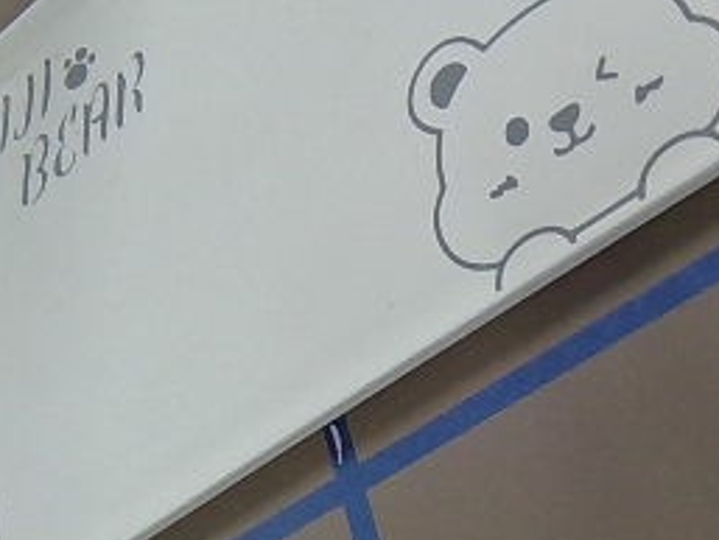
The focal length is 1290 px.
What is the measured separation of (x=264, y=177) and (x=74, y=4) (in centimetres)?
16.6

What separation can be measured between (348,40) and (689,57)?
0.146m

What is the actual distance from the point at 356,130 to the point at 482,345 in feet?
0.345

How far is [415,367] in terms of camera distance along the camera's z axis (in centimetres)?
43.1

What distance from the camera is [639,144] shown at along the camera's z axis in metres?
0.398

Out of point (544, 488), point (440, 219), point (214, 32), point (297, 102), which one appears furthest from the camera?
point (214, 32)

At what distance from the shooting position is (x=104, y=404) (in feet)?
1.715

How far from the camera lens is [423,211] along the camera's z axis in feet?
1.464

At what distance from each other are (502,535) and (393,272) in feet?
0.340

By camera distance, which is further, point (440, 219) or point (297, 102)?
point (297, 102)

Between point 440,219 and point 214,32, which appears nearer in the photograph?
point 440,219

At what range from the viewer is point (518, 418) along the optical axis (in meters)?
0.399

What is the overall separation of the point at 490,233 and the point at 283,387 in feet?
0.316

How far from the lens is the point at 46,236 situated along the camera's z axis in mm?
580

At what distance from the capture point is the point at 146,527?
1.545 feet

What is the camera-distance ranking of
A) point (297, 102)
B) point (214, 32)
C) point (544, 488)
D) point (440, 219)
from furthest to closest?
point (214, 32) → point (297, 102) → point (440, 219) → point (544, 488)

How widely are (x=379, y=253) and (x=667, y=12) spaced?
0.413 ft

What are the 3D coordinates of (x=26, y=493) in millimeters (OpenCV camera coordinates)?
(-133, 91, 538)

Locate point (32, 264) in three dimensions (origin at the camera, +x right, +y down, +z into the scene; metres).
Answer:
(-0.138, -0.001, 0.580)

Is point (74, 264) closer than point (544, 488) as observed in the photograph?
No

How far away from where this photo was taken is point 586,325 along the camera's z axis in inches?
15.48

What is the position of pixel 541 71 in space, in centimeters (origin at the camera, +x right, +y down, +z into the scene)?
(6.0, -6.6, 43.2)

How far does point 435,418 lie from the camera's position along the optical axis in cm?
42.0
